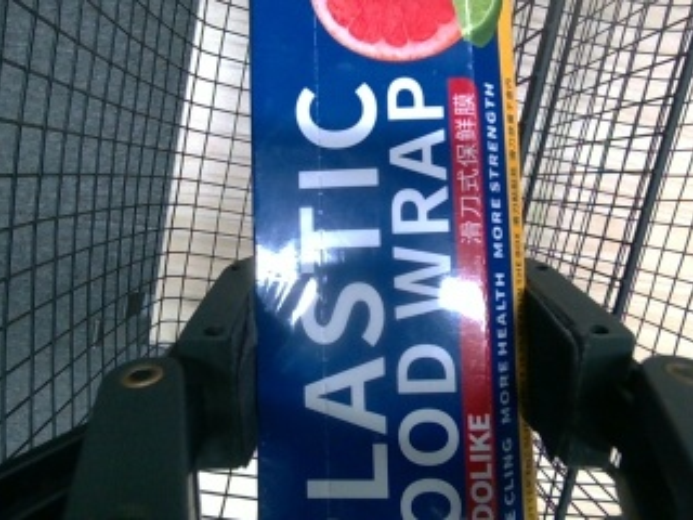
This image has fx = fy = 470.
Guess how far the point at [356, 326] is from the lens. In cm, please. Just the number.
8
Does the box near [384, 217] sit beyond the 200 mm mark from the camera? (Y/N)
N
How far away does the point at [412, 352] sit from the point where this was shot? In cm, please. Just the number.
8
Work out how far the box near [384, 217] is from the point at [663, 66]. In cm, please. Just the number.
30
